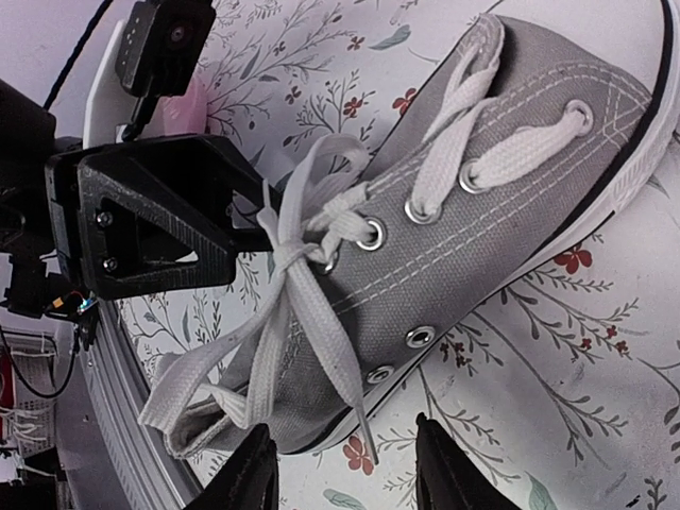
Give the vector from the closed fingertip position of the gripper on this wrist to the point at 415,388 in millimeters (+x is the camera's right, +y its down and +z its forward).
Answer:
(29, 3, 45)

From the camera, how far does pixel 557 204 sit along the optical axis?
81 mm

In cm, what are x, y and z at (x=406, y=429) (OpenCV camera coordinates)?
(2.7, 7.3, 13.6)

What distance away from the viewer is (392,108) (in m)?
0.172

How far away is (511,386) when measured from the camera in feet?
0.378

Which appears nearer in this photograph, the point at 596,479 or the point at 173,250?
the point at 596,479

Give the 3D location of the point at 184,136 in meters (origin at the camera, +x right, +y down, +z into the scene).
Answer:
(-0.082, -0.061, 0.171)

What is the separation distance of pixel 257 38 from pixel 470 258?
292 millimetres

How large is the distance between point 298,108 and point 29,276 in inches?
17.90

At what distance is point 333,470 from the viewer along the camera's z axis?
153 mm

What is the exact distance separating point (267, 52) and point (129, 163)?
7.24 inches

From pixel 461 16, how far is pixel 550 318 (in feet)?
0.502

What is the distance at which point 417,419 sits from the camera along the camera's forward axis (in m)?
0.134

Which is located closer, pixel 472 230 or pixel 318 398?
pixel 472 230

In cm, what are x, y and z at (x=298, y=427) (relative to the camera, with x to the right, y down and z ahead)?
(-1.5, 5.9, 11.1)

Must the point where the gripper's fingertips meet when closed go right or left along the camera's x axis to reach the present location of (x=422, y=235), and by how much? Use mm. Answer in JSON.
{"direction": "right", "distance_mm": 19}

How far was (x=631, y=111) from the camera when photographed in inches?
2.82

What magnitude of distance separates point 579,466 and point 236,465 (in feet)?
0.369

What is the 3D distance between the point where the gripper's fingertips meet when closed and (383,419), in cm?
5.7

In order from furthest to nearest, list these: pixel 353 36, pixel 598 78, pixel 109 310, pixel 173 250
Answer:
pixel 109 310, pixel 353 36, pixel 173 250, pixel 598 78

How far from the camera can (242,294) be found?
8.49 inches

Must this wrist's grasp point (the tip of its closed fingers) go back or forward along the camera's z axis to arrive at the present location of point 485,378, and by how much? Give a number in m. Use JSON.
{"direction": "forward", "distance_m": 0.029}

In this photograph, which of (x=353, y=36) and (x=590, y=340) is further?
(x=353, y=36)

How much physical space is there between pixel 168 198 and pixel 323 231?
64 millimetres

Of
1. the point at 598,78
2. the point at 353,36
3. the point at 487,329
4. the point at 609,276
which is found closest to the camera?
the point at 598,78

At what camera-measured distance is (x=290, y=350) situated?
10.1 cm

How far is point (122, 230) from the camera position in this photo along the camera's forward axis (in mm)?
136
